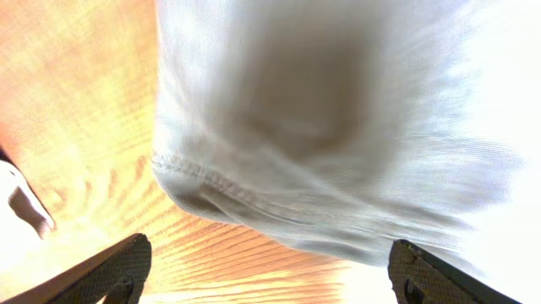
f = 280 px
How far is the fabric at x=348, y=123 in front of your fingers, counting only the gripper's forward direction?

3.0in from the fingertips.

Shift needed to aim at the fabric at x=348, y=123, excluding any forward motion?

The move is 1.7in to the right and 0.7in up.

